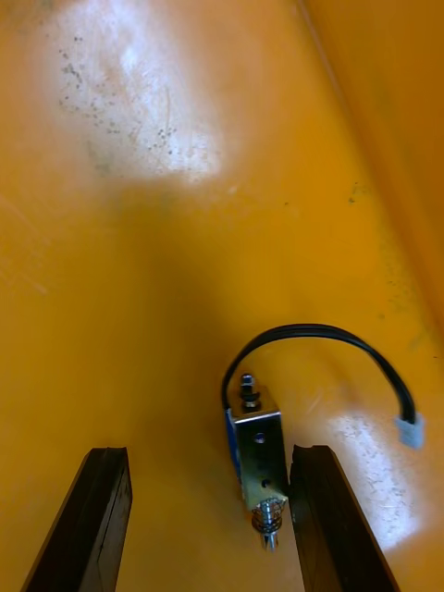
### What is the depth value of the surface at column 89, row 220? A rough figure will do. Use a full sentence.
From the lens, the surface at column 89, row 220 is about 10 centimetres away.

### Tell me the distance from the viewpoint to the surface at column 371, row 431. A rough figure will do. Use a full sentence.
The picture puts the surface at column 371, row 431 at a depth of 12 centimetres.

### Quick check: how far is the surface at column 155, row 123 from the surface at column 89, row 220? A rough figure will do. Use a full sentence.
A string stretched from the surface at column 155, row 123 to the surface at column 89, row 220 would measure 3 centimetres.

### Length of the straight line joining the surface at column 278, row 330 and the surface at column 246, row 416? A rough figure will do. Use a full sentence.
The Euclidean distance from the surface at column 278, row 330 to the surface at column 246, row 416 measures 3 centimetres.

### Can you tell how far the surface at column 373, row 351 is from the camera? A rough figure will do. Use a full sentence.
The picture puts the surface at column 373, row 351 at a depth of 11 centimetres.

### camera to the surface at column 246, row 416 distance pls
A rough figure will do. Use a full sentence.
The depth of the surface at column 246, row 416 is 10 centimetres.

